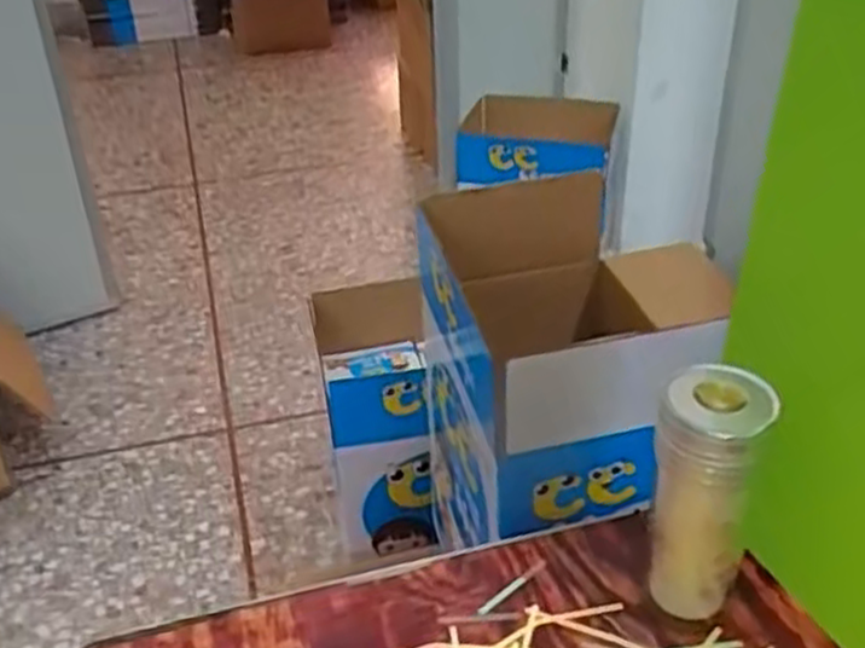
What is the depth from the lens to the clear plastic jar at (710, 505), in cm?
60.4
